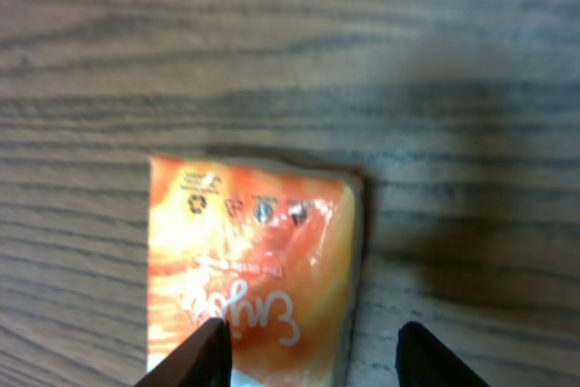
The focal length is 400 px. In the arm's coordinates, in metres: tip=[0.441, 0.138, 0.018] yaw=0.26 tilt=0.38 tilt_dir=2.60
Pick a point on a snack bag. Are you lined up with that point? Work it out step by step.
Snack bag: pixel (253, 235)
Going straight down, the gripper lands at: (317, 340)
Error right in the image ≈ -0.014 m
Error up in the image ≈ 0.024 m
Image right, in the arm's axes = (cos(yaw), sin(yaw)) = (cos(0.26), sin(0.26)) = (0.966, 0.257)
Image up, in the arm's axes = (-sin(yaw), cos(yaw)) = (-0.257, 0.966)
Move = error right × image right + error up × image up = -0.014 × (0.966, 0.257) + 0.024 × (-0.257, 0.966) = (-0.020, 0.020) m
New position = tip + move = (0.441, 0.138) + (-0.020, 0.020) = (0.421, 0.158) m
Distance to move = √((-0.020)² + 0.020²) = 0.028 m
Lined up (within 0.02 m)? 0.028 ≥ 0.02, so no
